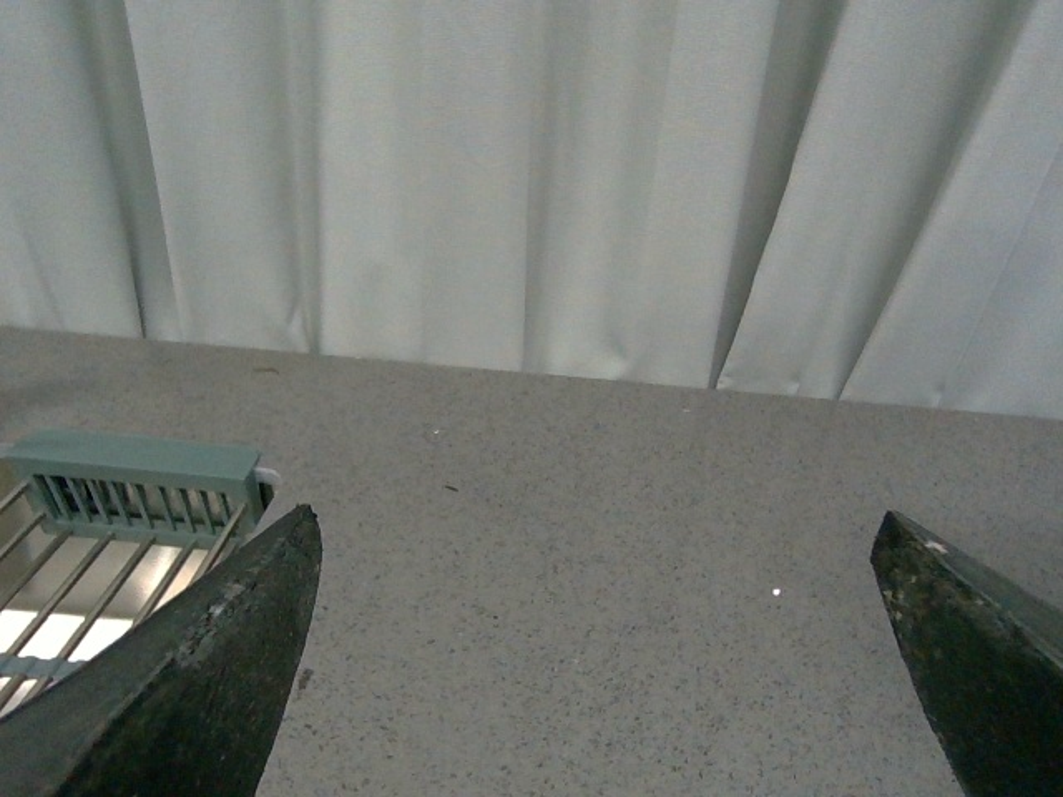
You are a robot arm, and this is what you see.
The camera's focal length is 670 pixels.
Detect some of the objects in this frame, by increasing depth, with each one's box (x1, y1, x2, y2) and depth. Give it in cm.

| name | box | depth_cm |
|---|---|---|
| green dish rack | [0, 430, 277, 714] | 50.7 |
| white curtain | [0, 0, 1063, 418] | 55.7 |

